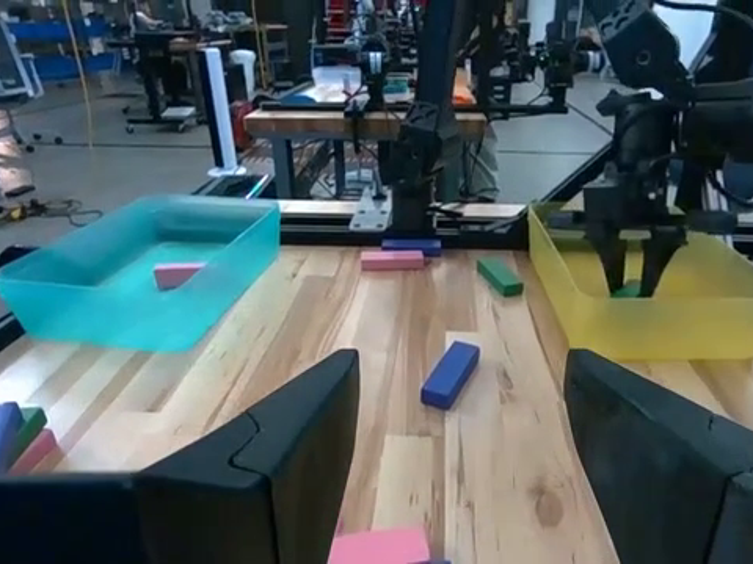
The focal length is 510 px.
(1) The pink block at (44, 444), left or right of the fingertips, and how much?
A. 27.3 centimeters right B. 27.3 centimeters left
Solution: B.
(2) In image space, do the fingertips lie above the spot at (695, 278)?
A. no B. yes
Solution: A.
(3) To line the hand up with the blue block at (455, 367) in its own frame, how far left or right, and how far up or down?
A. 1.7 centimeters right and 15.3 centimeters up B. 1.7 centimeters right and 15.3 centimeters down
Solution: B.
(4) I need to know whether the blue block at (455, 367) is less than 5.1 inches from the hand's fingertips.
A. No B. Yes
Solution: A.
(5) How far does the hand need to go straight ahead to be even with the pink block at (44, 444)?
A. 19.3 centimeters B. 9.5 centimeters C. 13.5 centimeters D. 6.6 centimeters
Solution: A.
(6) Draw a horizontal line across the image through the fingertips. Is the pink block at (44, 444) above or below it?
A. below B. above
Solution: A.
